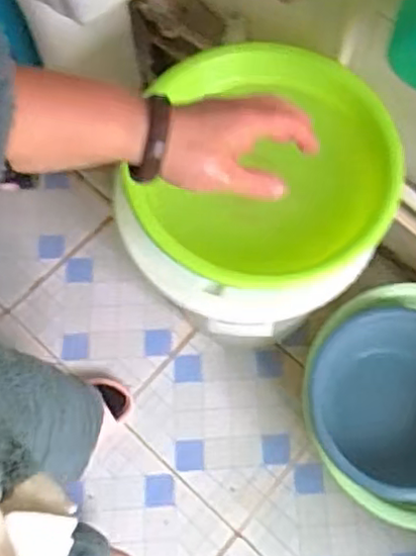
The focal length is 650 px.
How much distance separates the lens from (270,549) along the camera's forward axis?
3.755 ft

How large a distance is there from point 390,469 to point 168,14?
84.0cm

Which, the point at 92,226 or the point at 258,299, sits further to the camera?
the point at 92,226

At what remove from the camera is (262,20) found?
1.043 metres

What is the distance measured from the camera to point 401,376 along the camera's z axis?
1061 mm

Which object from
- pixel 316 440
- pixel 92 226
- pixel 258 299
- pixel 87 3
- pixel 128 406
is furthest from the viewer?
pixel 92 226

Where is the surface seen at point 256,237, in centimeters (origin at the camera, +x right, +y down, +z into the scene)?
(6.8, -5.7, 88.9)

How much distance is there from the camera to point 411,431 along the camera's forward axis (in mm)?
1024

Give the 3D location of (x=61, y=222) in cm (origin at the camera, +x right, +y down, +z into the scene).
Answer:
(-30.0, -11.5, 135.8)

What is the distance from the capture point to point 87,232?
1.340 meters

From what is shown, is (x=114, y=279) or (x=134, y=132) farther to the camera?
(x=114, y=279)

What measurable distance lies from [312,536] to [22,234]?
810 millimetres

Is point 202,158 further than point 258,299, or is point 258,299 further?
point 258,299

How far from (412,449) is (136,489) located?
1.577 feet

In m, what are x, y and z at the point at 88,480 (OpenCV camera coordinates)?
(-0.203, 0.346, 1.174)

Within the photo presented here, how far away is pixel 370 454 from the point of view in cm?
103.1

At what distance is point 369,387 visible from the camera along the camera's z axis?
1073 millimetres

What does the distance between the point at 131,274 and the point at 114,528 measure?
0.456 metres

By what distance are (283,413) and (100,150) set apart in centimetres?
89.5

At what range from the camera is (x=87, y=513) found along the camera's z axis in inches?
45.45

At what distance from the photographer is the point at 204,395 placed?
1.232 m

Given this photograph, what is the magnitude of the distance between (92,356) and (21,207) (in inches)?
14.35

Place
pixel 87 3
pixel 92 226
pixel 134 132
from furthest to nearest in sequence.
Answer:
pixel 92 226 → pixel 87 3 → pixel 134 132
